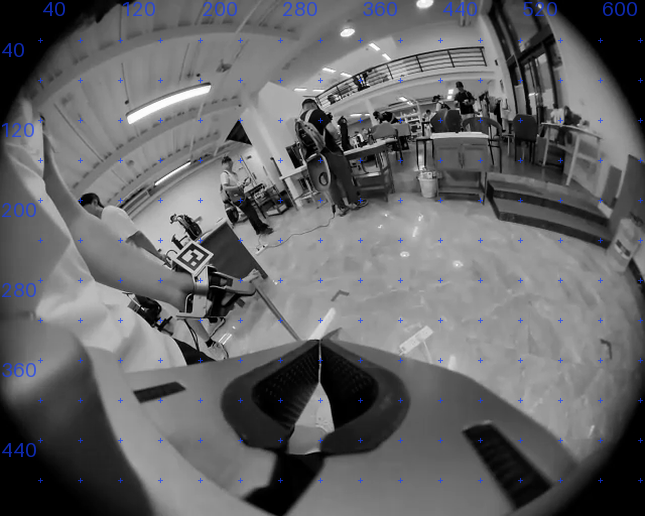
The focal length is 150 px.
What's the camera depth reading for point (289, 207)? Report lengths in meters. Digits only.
3.55
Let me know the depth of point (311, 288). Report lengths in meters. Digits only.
1.27
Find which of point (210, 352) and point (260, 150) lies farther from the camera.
point (260, 150)
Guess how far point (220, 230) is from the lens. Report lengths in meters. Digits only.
1.20
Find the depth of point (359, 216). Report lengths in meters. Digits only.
1.92
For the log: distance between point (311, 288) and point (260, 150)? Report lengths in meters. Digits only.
3.51
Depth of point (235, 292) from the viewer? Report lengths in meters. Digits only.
0.32
